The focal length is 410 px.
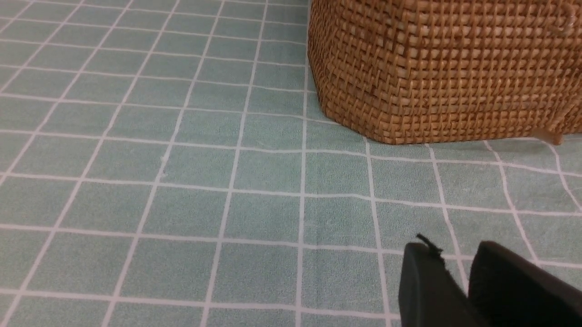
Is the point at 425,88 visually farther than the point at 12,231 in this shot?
Yes

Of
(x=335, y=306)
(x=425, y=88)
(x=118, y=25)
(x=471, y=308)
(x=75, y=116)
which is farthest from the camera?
(x=118, y=25)

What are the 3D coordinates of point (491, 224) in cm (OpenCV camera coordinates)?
(12.7, 3.6, 26.6)

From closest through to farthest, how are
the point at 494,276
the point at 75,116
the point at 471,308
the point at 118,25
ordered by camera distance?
the point at 471,308 → the point at 494,276 → the point at 75,116 → the point at 118,25

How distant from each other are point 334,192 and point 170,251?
4.33 inches

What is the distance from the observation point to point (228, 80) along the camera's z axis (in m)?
0.357

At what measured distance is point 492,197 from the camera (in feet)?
0.926

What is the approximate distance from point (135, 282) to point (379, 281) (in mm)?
133

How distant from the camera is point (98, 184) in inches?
10.43

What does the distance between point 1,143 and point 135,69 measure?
12.1 cm

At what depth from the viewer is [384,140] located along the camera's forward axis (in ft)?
1.011

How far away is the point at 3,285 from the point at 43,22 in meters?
0.293

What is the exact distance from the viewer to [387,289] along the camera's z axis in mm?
227

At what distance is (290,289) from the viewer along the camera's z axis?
0.732ft

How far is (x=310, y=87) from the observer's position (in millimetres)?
358

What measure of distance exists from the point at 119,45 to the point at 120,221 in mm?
210

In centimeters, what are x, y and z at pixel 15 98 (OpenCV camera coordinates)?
(-21.4, -5.4, 31.8)

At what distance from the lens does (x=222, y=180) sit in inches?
10.82

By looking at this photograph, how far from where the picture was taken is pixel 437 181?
289 mm

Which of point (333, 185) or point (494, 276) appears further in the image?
point (333, 185)

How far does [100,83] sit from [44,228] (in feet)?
0.481

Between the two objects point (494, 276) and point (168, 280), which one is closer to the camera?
point (494, 276)

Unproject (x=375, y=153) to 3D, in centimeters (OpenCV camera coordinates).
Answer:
(6.1, -1.1, 30.5)
